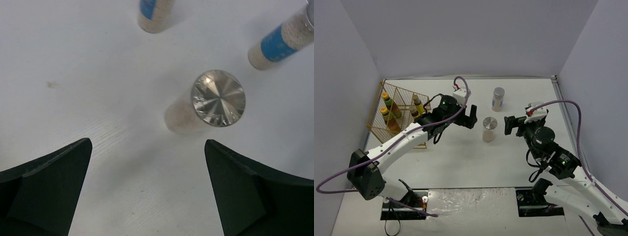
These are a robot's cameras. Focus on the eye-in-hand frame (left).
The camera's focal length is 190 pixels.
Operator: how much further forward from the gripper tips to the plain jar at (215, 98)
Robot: 0.077 metres
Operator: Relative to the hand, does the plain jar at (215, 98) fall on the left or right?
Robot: right
